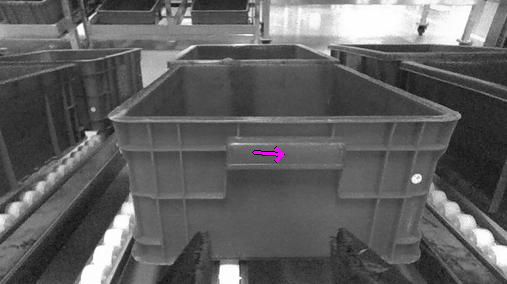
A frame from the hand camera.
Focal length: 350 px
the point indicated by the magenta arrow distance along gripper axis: 0.196 m
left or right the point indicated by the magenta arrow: right
